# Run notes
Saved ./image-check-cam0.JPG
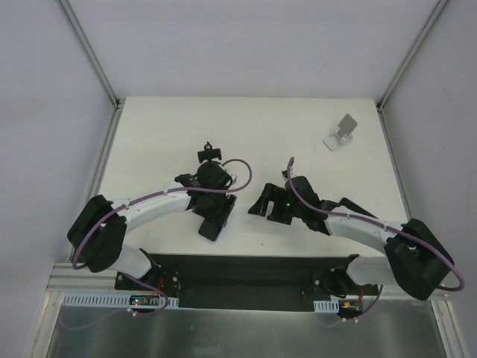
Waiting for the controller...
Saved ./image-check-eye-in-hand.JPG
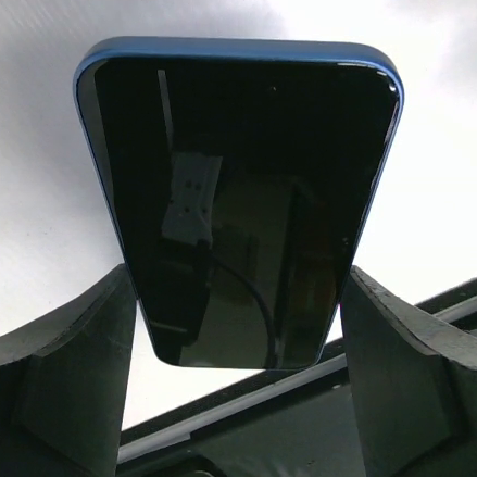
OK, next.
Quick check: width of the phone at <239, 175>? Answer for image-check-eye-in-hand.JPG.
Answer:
Roughly 2.7 in
